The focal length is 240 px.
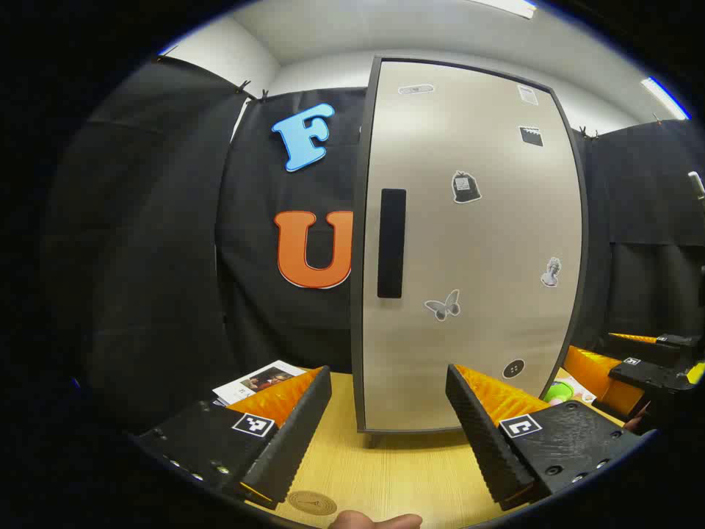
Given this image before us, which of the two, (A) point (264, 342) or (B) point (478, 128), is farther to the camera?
(A) point (264, 342)

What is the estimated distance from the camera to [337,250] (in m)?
0.751

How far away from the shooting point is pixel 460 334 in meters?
0.280

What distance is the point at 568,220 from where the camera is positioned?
9.17 inches

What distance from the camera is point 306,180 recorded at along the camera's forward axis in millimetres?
774

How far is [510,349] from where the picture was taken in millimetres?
267

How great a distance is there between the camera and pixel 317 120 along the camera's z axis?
76.2 cm

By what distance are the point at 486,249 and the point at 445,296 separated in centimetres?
8.8

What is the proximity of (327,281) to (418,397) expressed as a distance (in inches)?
20.33

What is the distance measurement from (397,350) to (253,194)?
0.778 m

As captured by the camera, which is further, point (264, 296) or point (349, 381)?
point (264, 296)

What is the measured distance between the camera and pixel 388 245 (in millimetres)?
284

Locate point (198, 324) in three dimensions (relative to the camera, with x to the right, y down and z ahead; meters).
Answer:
(-0.570, 0.234, 0.695)

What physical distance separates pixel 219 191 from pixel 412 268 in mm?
840

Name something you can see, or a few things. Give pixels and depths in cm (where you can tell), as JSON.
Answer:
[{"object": "round cork coaster", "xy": [311, 503]}, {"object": "booklet", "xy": [258, 380], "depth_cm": 49.9}]

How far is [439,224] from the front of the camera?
273 mm

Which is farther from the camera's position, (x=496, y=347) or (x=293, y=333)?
(x=293, y=333)

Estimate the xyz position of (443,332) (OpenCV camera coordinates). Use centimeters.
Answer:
(11.8, 10.4, 28.4)
